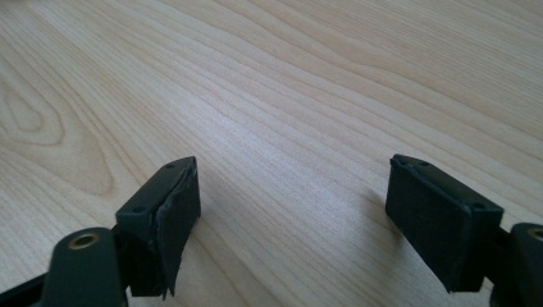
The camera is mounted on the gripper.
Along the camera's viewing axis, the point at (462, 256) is 2.5 inches out.
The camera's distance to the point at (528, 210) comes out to 4.3 inches.
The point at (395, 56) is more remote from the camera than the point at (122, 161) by 1.3 inches.
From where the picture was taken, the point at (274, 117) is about 5.1 inches away.
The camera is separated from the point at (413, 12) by 6.7 inches.
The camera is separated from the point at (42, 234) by 4.0 inches.
